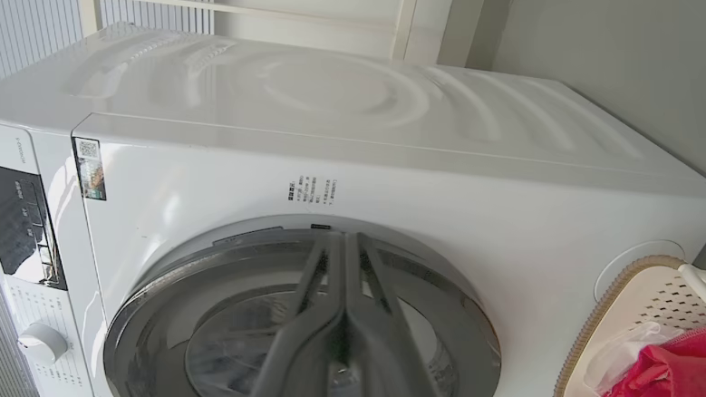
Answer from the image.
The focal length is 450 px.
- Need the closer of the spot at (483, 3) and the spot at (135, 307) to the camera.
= spot at (135, 307)
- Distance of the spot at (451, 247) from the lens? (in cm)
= 49.5
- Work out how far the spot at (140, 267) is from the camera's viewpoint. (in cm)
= 48.3
